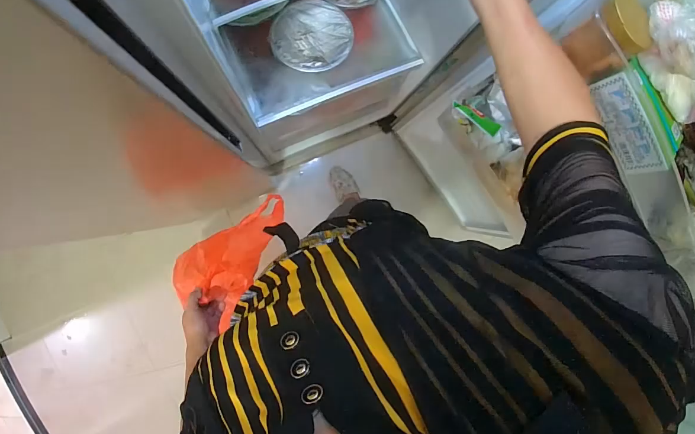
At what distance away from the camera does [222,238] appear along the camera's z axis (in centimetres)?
82.0

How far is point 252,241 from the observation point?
827mm

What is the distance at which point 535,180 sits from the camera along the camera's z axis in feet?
1.005

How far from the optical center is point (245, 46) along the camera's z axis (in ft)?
2.736

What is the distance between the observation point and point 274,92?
32.99 inches

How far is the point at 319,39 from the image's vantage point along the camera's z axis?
2.449ft

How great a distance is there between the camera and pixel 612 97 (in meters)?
0.298
